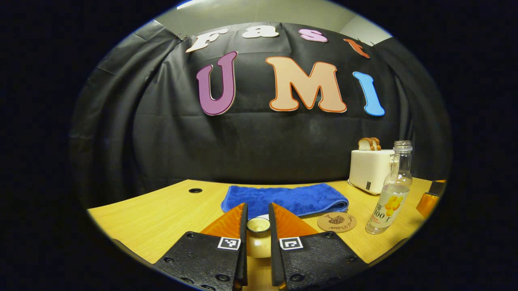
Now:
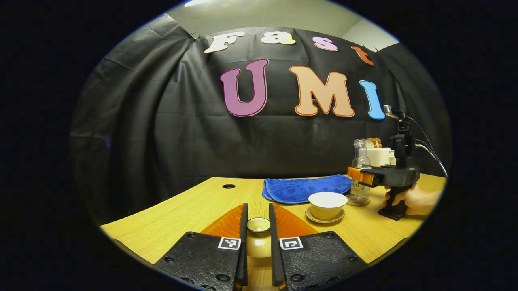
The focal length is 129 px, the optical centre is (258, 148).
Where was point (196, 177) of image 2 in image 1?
[171, 179]
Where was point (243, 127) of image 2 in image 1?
[216, 127]
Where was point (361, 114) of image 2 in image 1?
[355, 109]
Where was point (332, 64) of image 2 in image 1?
[320, 54]
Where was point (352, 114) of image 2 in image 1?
[343, 109]
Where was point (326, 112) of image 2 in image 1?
[309, 107]
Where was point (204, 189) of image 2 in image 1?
[167, 193]
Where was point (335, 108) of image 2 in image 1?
[322, 102]
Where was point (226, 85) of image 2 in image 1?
[200, 83]
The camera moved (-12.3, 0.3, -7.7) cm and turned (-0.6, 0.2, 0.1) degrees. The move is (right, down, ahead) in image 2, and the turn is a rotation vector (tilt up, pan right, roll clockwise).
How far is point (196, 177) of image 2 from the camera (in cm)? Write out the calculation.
In image 1: (171, 179)
Lens distortion: too large to triangulate
Depth ≈ 64.0 cm
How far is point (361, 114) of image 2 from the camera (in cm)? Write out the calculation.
In image 1: (355, 109)
Lens distortion: too large to triangulate
Depth ≈ 52.7 cm
